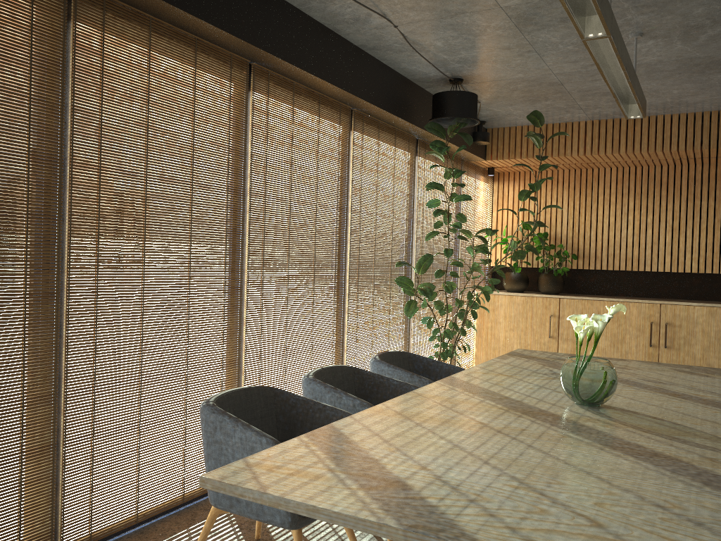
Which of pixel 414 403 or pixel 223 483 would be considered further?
pixel 414 403

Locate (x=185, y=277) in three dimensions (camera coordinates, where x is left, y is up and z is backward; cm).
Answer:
(113, -5, -404)

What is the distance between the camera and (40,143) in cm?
313

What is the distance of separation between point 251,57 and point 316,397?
241cm

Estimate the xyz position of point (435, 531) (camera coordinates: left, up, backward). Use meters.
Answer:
(-0.20, -0.71, -1.70)

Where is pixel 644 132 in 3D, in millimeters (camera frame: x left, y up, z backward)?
(-3400, 1656, -7473)

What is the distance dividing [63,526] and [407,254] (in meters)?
4.63

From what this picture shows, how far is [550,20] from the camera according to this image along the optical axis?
15.3ft

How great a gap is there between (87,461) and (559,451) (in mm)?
2506

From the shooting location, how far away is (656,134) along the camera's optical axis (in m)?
7.61

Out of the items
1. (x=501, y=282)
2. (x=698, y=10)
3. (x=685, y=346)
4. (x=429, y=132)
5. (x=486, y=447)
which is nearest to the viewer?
(x=486, y=447)

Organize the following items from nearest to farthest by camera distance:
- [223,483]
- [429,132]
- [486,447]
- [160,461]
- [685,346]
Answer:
[223,483] < [486,447] < [160,461] < [429,132] < [685,346]

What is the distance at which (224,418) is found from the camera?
9.87 ft

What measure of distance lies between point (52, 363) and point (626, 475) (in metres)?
2.74

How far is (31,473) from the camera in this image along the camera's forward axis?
315 centimetres

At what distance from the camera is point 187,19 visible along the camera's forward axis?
3.73m

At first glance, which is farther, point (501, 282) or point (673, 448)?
point (501, 282)

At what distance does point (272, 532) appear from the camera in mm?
3777

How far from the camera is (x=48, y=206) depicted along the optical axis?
318cm

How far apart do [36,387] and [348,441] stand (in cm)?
171

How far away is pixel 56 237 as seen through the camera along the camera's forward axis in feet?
10.6

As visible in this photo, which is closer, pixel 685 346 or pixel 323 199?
pixel 323 199

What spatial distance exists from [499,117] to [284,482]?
6.60 meters
